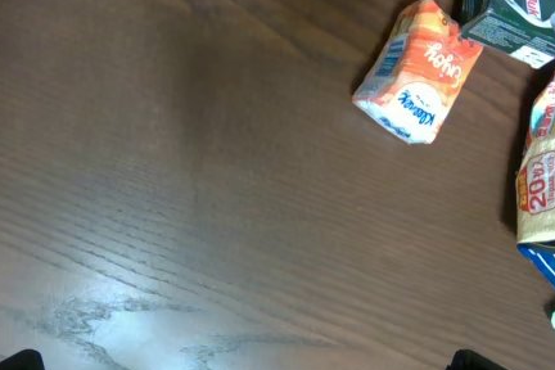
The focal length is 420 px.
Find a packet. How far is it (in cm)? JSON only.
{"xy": [406, 95], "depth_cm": 24.5}
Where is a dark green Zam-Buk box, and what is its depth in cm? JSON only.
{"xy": [514, 22], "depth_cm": 23.6}
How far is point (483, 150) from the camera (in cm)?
29.4
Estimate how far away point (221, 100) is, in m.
0.27
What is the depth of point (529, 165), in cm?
27.0
